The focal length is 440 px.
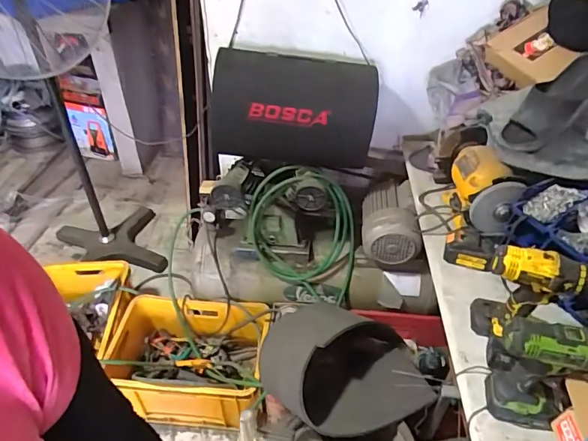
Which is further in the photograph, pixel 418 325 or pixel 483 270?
pixel 418 325

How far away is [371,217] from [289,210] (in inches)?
11.43

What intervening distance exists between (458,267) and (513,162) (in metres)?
0.296

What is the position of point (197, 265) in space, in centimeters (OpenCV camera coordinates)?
(-35.9, 16.6, 164.2)

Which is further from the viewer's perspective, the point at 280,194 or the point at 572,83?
the point at 280,194

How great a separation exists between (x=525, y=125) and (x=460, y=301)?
0.454 m

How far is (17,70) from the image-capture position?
2231 mm

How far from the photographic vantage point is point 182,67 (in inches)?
68.53

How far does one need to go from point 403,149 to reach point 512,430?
3.741 ft

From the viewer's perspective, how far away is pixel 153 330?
1764 millimetres

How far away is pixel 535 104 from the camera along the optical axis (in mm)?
1050

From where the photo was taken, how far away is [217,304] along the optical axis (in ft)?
5.525

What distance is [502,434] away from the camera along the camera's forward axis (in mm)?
799

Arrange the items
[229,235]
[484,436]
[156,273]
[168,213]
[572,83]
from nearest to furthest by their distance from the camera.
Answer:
[484,436]
[572,83]
[229,235]
[156,273]
[168,213]

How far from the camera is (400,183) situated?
5.177 ft

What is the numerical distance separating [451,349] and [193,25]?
1.333 meters

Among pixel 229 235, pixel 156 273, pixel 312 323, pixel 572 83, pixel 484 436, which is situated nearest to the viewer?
pixel 484 436

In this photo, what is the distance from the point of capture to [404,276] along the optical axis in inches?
62.69

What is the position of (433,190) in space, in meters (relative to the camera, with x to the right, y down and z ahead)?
(0.435, -0.093, 1.378)

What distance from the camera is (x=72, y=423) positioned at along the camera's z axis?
14.16 inches

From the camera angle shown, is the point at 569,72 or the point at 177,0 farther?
the point at 177,0

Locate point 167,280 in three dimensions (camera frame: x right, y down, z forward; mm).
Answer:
(-609, 291, 2122)

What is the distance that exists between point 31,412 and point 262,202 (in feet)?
4.168
